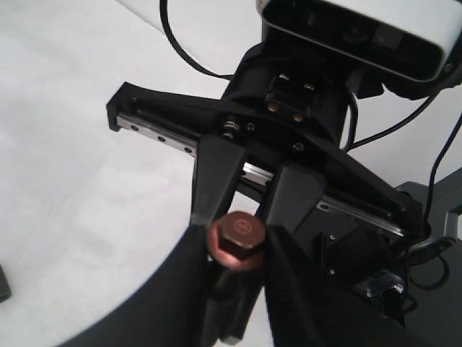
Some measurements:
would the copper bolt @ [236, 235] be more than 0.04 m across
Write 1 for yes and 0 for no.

0

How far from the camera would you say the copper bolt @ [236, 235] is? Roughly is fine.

0.10 m

